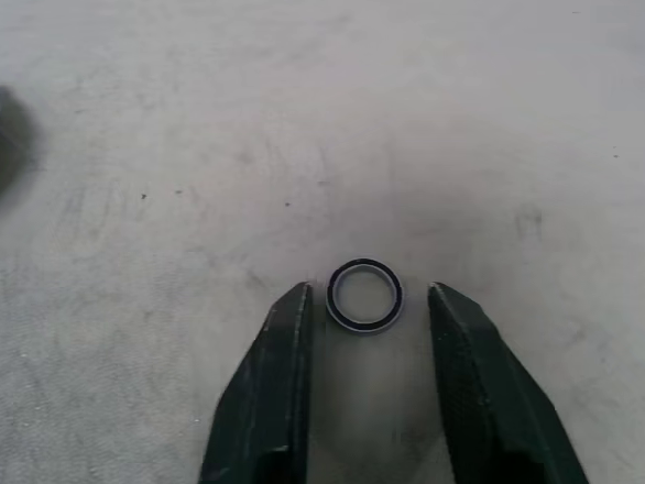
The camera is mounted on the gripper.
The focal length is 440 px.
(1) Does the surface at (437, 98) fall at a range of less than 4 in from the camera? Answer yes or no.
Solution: No
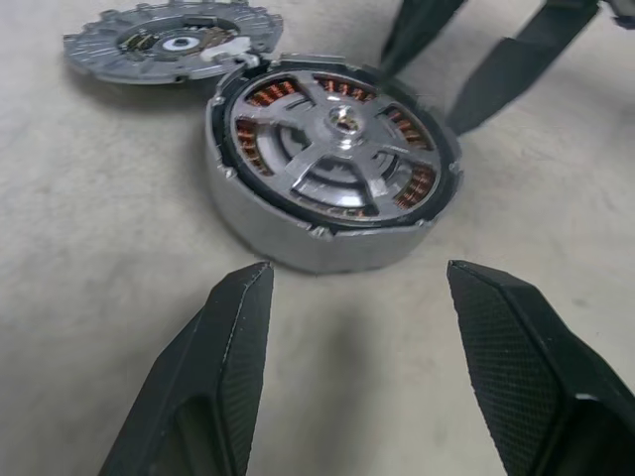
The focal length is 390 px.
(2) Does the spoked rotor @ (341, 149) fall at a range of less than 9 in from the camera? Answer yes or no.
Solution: Yes
